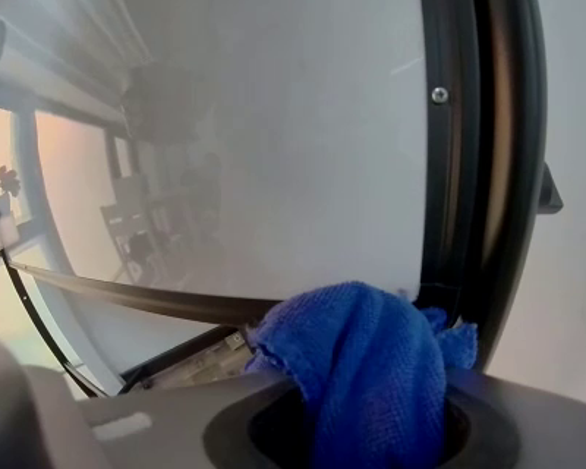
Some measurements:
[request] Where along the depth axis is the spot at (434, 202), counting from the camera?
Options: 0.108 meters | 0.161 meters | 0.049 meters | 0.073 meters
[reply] 0.073 meters
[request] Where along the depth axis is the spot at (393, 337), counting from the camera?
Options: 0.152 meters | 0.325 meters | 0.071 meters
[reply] 0.071 meters
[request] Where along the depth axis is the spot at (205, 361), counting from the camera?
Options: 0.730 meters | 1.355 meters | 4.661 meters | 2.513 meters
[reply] 1.355 meters
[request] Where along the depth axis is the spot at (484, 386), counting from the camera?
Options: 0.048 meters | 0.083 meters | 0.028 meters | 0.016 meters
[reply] 0.048 meters
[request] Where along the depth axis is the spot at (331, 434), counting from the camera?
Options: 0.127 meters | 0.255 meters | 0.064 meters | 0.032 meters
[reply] 0.064 meters
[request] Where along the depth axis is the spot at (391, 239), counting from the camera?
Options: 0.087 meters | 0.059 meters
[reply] 0.087 meters
